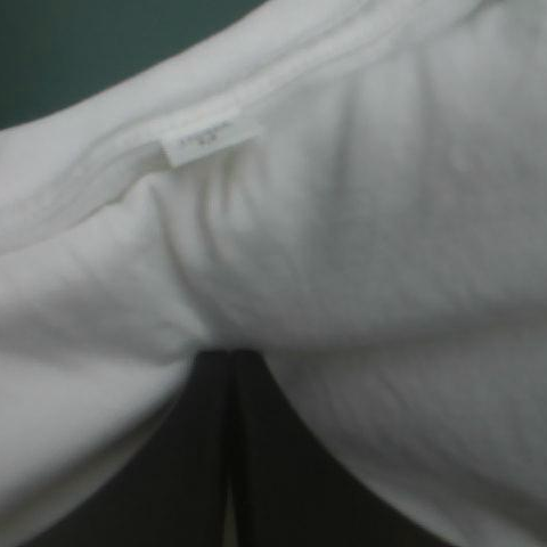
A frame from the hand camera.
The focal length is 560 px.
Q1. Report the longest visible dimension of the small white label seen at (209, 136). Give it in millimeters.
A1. At full length, the small white label seen at (209, 136) measures close to 20 millimeters.

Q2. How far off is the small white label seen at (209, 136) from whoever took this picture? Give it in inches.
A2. In camera coordinates, the small white label seen at (209, 136) has a depth of 4.6 inches.

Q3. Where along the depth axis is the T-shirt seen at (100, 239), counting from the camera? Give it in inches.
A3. In camera coordinates, the T-shirt seen at (100, 239) has a depth of 4.3 inches.

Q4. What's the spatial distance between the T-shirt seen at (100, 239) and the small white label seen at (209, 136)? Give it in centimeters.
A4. Measured point to point, the T-shirt seen at (100, 239) and the small white label seen at (209, 136) are 3.1 centimeters apart.

